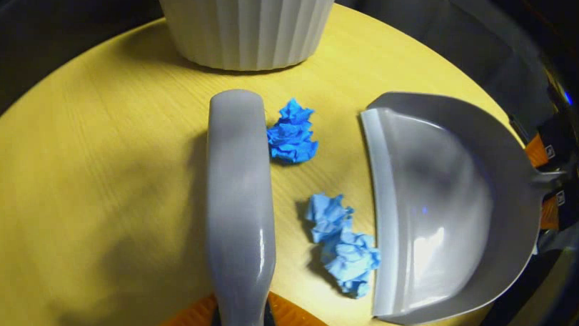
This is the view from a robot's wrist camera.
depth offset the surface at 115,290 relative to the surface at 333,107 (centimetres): -11.8
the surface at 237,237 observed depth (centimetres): 10.6
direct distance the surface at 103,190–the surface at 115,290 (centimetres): 9.2
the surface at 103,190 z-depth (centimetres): 13.7
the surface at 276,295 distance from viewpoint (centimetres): 12.1
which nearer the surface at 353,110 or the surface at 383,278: surface at 383,278
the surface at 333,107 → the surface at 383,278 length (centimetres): 17.8
